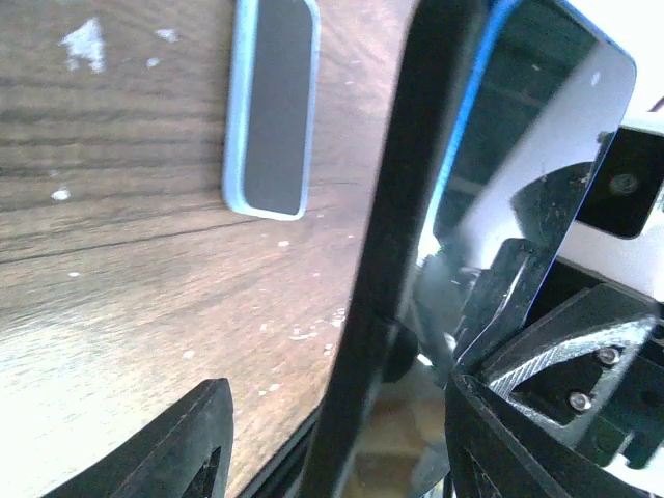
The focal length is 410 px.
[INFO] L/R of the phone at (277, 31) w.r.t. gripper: Left.
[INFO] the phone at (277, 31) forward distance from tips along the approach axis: 8.1 inches.
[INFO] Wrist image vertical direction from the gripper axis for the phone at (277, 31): Up.
